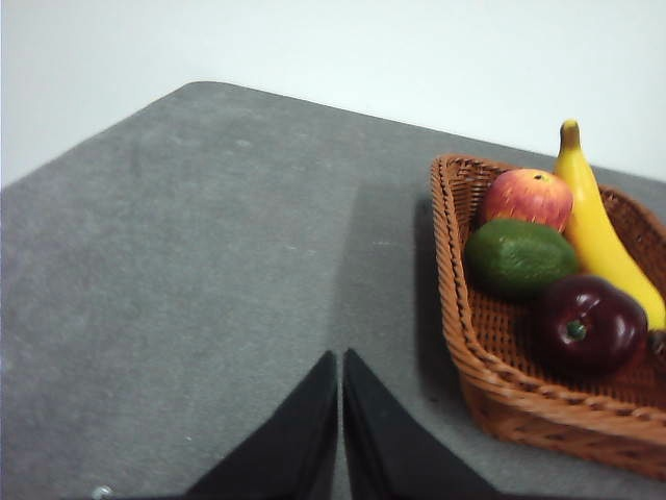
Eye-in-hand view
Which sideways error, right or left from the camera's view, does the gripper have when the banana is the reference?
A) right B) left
B
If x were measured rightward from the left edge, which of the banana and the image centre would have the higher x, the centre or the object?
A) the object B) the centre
A
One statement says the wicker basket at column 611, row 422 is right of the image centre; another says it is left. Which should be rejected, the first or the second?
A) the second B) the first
A
